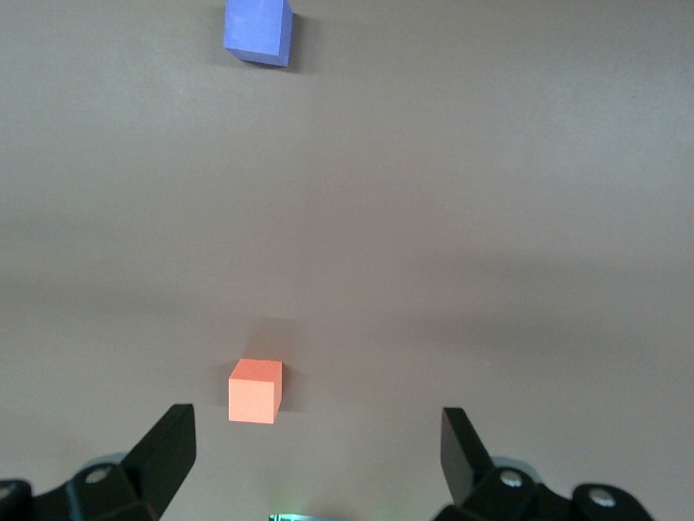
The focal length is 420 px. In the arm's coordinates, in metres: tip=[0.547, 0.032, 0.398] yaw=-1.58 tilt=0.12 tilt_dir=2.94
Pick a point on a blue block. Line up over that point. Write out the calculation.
Blue block: at (256, 24)
Where the gripper would land: (345, 238)
Offset right in the picture ≈ -0.087 m
Offset up in the picture ≈ 0.240 m
Picture right, in the arm's axes = (cos(yaw), sin(yaw)) = (cos(-1.58), sin(-1.58)) = (-0.009, -1.000)
Picture up, in the arm's axes = (-sin(yaw), cos(yaw)) = (1.000, -0.009)
Move = offset right * picture right + offset up * picture up = -0.087 * (-0.009, -1.000) + 0.240 * (1.000, -0.009) = (0.241, 0.085) m
Goal = tip + move = (0.547, 0.032) + (0.241, 0.085) = (0.788, 0.117) m
Distance to move = sqrt(0.241^2 + 0.085^2) = 0.256 m
Lined up before the move (within 0.02 m)? 0.256 >= 0.02, so no
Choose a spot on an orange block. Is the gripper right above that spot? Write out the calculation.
Orange block: at (256, 379)
Where the gripper would land: (345, 238)
Offset right in the picture ≈ -0.119 m
Offset up in the picture ≈ -0.177 m
Picture right, in the arm's axes = (cos(yaw), sin(yaw)) = (cos(-1.58), sin(-1.58)) = (-0.009, -1.000)
Picture up, in the arm's axes = (-sin(yaw), cos(yaw)) = (1.000, -0.009)
Move = offset right * picture right + offset up * picture up = -0.119 * (-0.009, -1.000) + (-0.177) * (1.000, -0.009) = (-0.176, 0.121) m
Goal = tip + move = (0.547, 0.032) + (-0.176, 0.121) = (0.371, 0.153) m
Distance to move = sqrt((-0.176)^2 + 0.121^2) = 0.214 m
Lined up (within 0.02 m)? 0.214 >= 0.02, so no
